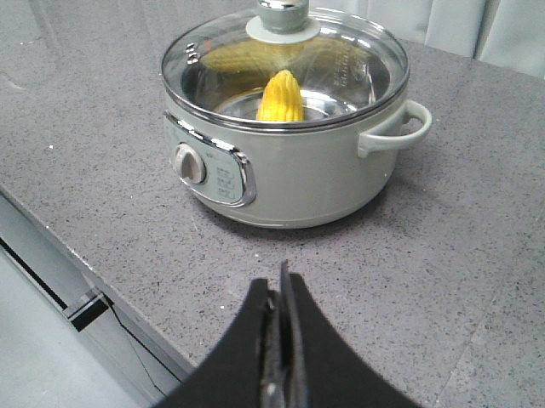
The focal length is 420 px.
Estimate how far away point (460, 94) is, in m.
0.61
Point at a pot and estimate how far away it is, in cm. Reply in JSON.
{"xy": [303, 173], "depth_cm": 35.3}
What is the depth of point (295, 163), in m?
0.34
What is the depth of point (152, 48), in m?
0.75
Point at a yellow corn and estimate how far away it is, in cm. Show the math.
Pixel: (281, 105)
Edges: (263, 95), (301, 95)
Size in the image = 301 - 263 = 38 px
True size ~ 4.0 cm
Distance from the camera = focal length * true size / size in the image = 420 * 4.0 / 38 = 44.2 cm
